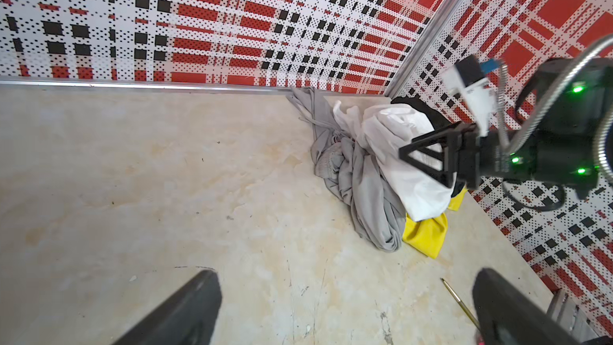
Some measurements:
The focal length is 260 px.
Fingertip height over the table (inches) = 12.1
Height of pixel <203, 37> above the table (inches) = 3.2
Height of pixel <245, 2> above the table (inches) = 6.7
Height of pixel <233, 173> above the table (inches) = 0.0
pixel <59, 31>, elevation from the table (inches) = 2.3
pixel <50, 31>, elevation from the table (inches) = 2.2
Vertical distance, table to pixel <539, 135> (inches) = 12.9
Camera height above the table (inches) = 15.6
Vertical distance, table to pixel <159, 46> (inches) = 2.0
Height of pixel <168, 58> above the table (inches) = 1.0
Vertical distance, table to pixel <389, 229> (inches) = 1.5
